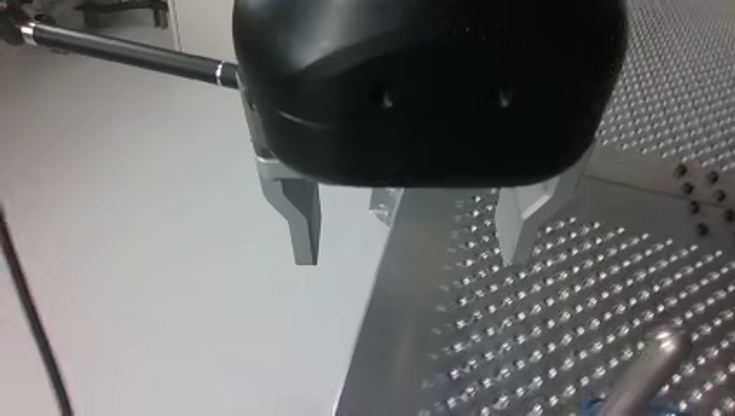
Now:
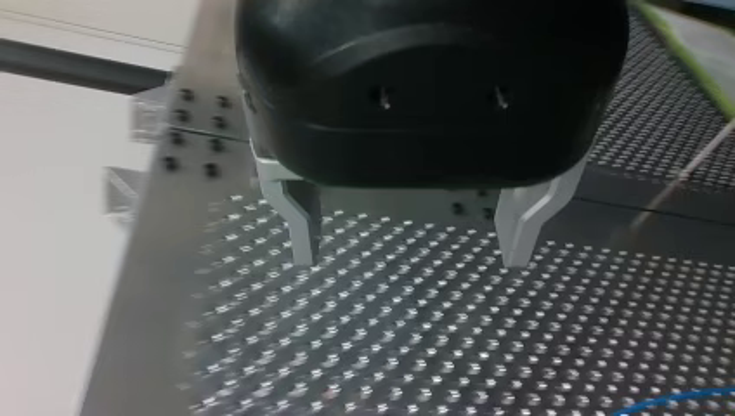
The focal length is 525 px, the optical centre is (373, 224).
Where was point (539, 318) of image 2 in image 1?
out of view
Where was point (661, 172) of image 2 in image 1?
out of view
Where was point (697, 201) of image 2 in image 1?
out of view
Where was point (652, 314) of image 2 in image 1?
out of view
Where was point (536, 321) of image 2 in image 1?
out of view
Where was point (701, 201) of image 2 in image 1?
out of view
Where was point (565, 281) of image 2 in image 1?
out of view
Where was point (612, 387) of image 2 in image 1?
out of view
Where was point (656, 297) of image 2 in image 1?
out of view
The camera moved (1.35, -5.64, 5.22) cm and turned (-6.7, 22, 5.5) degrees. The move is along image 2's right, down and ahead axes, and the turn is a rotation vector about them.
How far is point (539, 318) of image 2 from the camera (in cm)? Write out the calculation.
Match in image 1: out of view, so can't triangulate
Depth ~ 41.0 cm
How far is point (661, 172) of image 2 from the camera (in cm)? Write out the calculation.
Match in image 1: out of view, so can't triangulate
Depth ~ 63.2 cm
